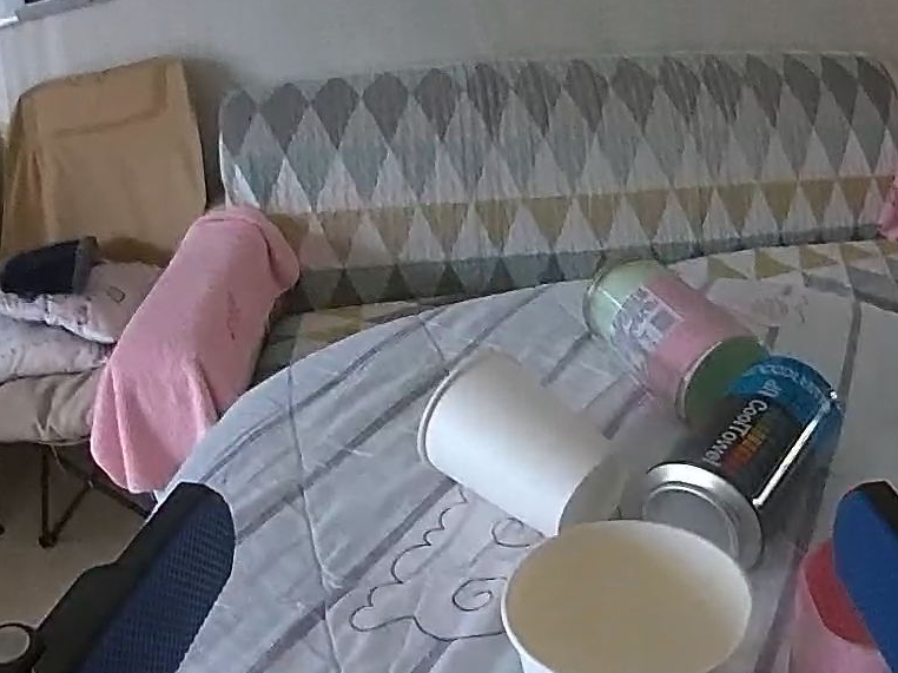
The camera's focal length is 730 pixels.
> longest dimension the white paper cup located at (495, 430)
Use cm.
about 10.2 cm
